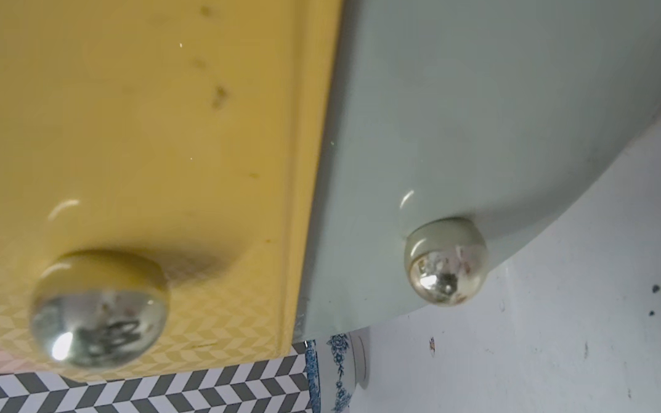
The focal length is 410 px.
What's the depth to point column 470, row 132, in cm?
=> around 6.3 cm
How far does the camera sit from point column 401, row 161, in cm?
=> around 6.6 cm
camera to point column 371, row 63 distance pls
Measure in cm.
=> around 5.3 cm
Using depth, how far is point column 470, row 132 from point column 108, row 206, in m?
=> around 0.054 m
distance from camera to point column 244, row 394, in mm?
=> around 581 mm
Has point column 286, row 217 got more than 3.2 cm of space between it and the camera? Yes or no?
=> yes
